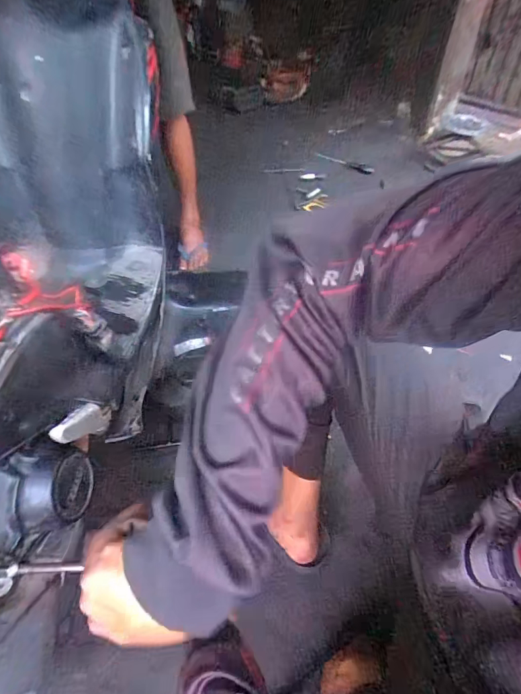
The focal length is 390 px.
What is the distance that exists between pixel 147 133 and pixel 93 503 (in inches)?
28.30

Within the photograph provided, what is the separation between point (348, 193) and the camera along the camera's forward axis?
1778 mm

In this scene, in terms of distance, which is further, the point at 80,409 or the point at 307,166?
the point at 307,166

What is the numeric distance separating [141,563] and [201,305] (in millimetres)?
908

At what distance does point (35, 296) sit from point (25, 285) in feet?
0.078

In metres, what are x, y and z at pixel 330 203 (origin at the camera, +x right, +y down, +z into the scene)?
(0.285, -0.585, 1.594)

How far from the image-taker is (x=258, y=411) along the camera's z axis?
0.261 meters

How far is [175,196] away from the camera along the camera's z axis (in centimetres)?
125.2

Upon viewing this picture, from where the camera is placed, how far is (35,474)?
464mm

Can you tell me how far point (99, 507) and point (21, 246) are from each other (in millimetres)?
592

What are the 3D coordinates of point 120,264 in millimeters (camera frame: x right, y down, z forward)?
(-314, -184, 880)

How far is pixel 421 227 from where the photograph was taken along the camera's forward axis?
24.2 centimetres

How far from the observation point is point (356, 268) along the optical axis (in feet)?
0.825

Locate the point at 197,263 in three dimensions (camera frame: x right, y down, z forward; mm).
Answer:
(-204, -272, 1277)

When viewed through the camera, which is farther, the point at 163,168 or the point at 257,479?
the point at 163,168

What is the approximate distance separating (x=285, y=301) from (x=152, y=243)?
753mm

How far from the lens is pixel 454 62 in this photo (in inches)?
58.58

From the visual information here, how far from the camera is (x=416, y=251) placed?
0.823 ft

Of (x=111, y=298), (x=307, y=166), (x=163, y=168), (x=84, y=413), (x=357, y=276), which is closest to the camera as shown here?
(x=357, y=276)

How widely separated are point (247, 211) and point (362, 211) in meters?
0.715

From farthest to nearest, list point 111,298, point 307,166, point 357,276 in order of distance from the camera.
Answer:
point 307,166, point 111,298, point 357,276

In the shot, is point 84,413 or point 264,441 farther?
point 84,413

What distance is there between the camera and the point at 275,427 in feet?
0.864
